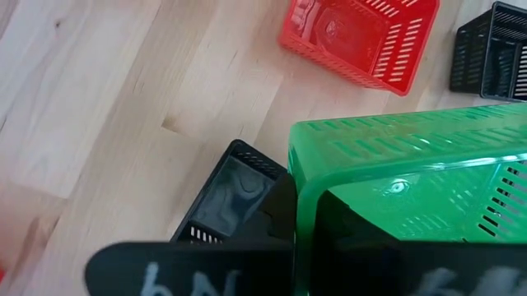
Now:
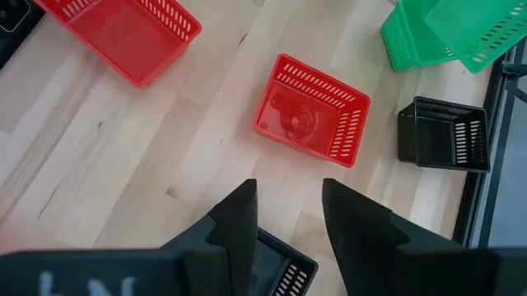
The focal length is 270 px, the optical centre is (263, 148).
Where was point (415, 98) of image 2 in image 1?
[494, 4]
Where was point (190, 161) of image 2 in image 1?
[194, 83]
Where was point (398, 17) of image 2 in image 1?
out of view
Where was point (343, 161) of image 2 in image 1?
[396, 87]
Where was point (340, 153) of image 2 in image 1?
[388, 78]
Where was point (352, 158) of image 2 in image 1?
[407, 83]
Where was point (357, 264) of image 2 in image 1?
on the gripper
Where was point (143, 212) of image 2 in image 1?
[135, 150]
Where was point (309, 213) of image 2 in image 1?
hidden
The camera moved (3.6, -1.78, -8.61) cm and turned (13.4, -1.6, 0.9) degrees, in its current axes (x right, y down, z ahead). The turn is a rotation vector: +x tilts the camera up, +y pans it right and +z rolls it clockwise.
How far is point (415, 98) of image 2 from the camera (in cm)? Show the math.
Match in image 1: (494, 4)
Lens distortion: small
Corrected for the turn = (494, 4) rotated by (-13.4, 1.6, -0.9) degrees = (484, 72)
Shift in x = 484 - 415 = 69 px
Pixels from centre = 484 - 263 = 221 px
Depth = (focal length * move right - pixels from centre * move ahead) / shift = (270 * 3.6 - 221 * (-8.61)) / 69 = (972 - (-1902.81)) / 69 = 2874.81 / 69 = 41.7 cm
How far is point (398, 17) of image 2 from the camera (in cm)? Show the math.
Match in image 1: out of view, so can't triangulate
Depth: about 42.8 cm
